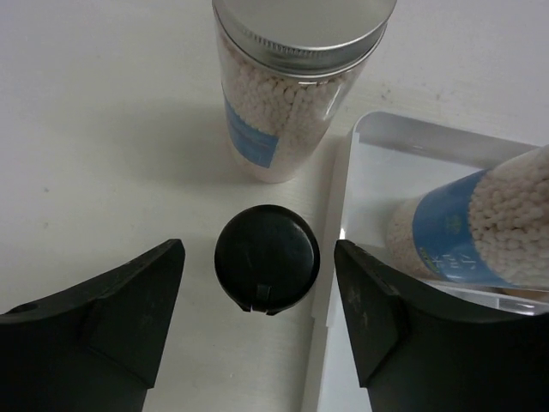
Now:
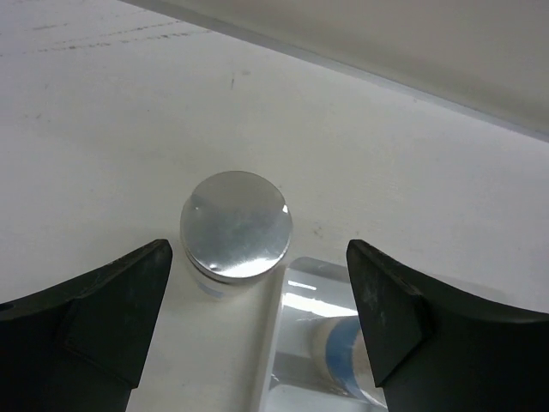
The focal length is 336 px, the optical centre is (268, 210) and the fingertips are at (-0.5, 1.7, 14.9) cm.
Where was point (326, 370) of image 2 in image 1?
[414, 256]
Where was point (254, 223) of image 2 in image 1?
out of view
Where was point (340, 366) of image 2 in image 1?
[443, 239]
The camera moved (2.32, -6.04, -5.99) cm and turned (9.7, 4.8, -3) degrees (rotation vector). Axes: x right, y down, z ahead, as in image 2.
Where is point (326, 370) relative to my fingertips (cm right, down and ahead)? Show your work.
Match in image 1: (414, 256)
Lens distortion: small
Corrected for the turn = (414, 256) rotated by (-9.7, -4.8, 3) degrees = (383, 320)
Parallax in x = 383 - 326 = 57 px
Pixels from centre = 383 - 268 = 115 px
Depth = (focal length * move right - pixels from centre * move ahead) / parallax = (336 * 2.32 - 115 * (-5.99)) / 57 = (779.52 - (-688.85)) / 57 = 1468.37 / 57 = 25.8 cm
Right of the camera = (x - centre x) * depth / focal length = (326 - 268) * 25.8 / 336 = 4.5 cm
Down from the camera = (y - centre y) * depth / focal length = (370 - 210) * 25.8 / 336 = 12.3 cm
Offset = (right, down, depth) - fingertips = (4.5, 12.3, 25.8) - (-0.5, 1.7, 14.9) = (5.0, 10.6, 10.9) cm
Between the fingers? no
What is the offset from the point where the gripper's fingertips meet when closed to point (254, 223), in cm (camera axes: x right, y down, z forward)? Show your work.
Match in image 1: out of view, so can't triangulate
Depth by eye ~ 17.1 cm
Right of the camera = (x - centre x) * depth / focal length = (254 - 268) * 17.1 / 336 = -0.7 cm
Down from the camera = (y - centre y) * depth / focal length = (223 - 210) * 17.1 / 336 = 0.7 cm
Offset = (right, down, depth) - fingertips = (-0.7, 0.7, 17.1) - (-0.5, 1.7, 14.9) = (-0.2, -1.0, 2.2) cm
Between the fingers? no
